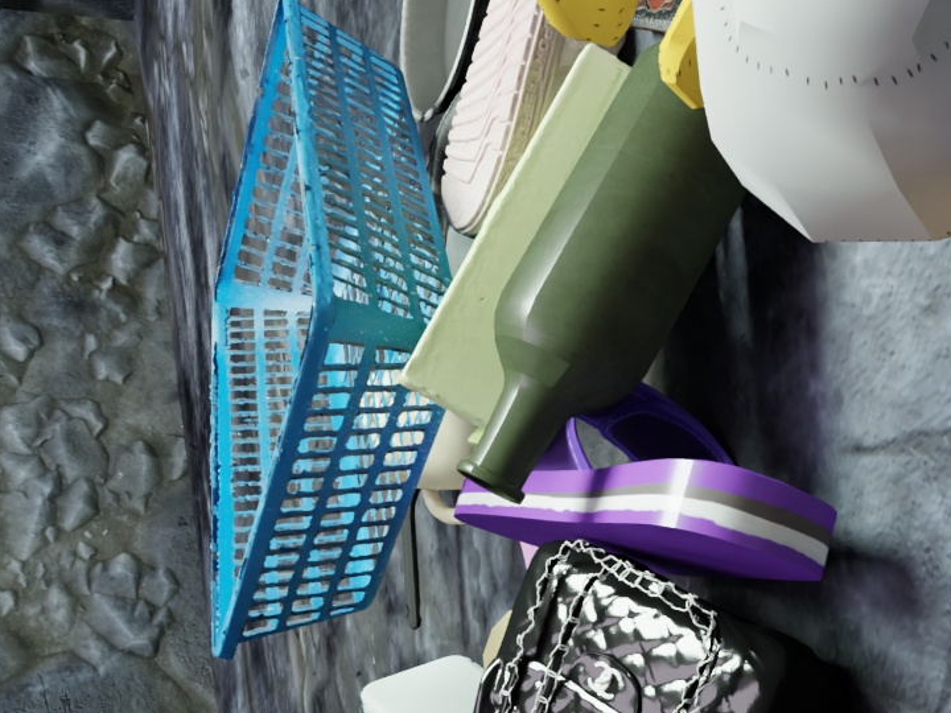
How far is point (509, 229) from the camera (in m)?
0.54
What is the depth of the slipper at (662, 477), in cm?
58.3
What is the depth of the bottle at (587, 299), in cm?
52.3
